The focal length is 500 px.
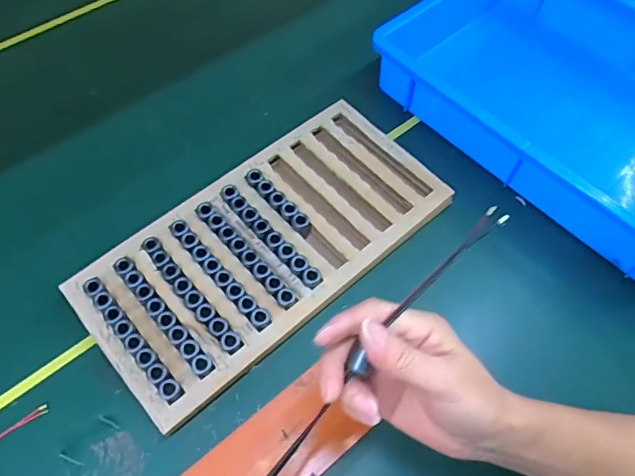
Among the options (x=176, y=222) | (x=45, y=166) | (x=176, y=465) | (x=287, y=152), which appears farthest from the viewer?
(x=45, y=166)

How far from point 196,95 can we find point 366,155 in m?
0.324

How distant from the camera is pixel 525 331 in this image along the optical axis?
487 millimetres

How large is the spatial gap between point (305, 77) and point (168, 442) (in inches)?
19.09

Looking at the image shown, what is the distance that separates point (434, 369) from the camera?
0.311 metres

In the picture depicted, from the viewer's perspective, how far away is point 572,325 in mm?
484

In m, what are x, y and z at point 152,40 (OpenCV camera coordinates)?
(-0.243, -0.292, 0.740)

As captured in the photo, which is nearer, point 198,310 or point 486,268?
point 198,310

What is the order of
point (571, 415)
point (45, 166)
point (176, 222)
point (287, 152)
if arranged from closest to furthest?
point (571, 415)
point (176, 222)
point (287, 152)
point (45, 166)

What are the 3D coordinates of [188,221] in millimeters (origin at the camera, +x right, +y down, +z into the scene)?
(-127, -16, 492)

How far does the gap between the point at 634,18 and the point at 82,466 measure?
0.723 m

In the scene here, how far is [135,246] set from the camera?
0.476 m

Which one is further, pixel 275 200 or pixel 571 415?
pixel 275 200

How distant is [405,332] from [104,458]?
0.278 meters

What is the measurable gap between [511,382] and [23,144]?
68.4 centimetres

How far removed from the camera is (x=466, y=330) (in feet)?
1.619

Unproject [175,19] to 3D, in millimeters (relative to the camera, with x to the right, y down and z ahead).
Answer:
(-211, -325, 745)

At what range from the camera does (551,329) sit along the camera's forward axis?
1.586 feet

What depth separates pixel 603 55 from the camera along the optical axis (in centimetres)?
59.7

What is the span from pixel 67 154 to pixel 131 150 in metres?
0.087

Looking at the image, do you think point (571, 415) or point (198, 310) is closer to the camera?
point (571, 415)

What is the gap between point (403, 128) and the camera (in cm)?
59.8

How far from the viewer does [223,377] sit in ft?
1.403
